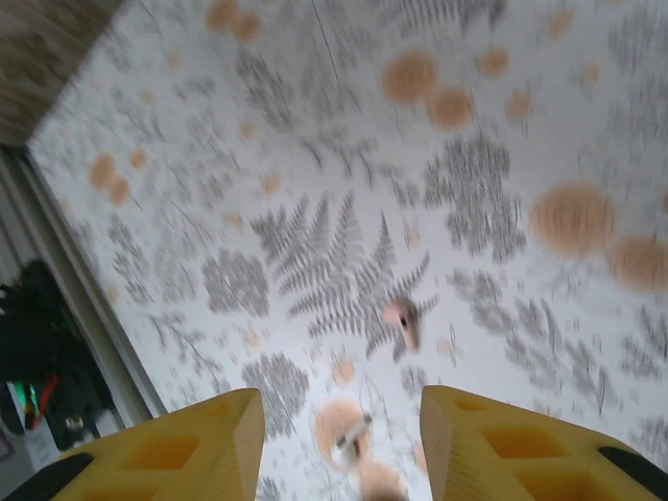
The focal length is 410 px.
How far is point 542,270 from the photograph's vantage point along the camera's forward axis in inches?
9.20

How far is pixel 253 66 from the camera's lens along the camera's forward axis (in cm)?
35.9

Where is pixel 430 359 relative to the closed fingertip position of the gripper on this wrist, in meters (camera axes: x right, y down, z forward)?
(0.057, 0.032, 0.159)

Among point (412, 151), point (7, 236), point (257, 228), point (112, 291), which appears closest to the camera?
point (412, 151)

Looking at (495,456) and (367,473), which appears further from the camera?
(367,473)

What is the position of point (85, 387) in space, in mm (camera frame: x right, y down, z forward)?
(-227, 124, 364)

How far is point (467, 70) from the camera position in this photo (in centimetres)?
27.4

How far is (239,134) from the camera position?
1.154 feet

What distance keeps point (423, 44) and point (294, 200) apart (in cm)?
14.7

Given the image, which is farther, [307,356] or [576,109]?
[307,356]

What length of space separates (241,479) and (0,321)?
387mm

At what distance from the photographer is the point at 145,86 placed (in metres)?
0.420

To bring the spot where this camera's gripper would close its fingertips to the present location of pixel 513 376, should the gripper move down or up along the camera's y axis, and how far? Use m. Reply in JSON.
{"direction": "down", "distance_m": 0.036}

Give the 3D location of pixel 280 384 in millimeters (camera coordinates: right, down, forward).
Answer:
(-41, 97, 293)

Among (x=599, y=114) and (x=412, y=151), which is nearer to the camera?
(x=599, y=114)

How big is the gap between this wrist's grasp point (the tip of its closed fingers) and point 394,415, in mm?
179

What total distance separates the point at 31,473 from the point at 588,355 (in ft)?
1.608

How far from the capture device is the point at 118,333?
0.374m

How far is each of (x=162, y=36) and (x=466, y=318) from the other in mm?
413

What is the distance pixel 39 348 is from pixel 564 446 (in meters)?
0.435

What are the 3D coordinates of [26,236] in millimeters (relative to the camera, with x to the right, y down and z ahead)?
(-359, -16, 466)

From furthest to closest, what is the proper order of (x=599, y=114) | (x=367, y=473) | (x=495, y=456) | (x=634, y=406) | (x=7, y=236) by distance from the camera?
(x=7, y=236)
(x=367, y=473)
(x=599, y=114)
(x=634, y=406)
(x=495, y=456)

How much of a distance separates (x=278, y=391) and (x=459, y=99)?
239 millimetres

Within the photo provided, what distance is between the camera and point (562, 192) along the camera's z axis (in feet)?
0.776

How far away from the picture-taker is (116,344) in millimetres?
372

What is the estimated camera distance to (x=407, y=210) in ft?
0.902

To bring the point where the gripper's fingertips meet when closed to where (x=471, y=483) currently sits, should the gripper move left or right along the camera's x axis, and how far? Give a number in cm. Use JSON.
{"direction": "right", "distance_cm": 1.9}
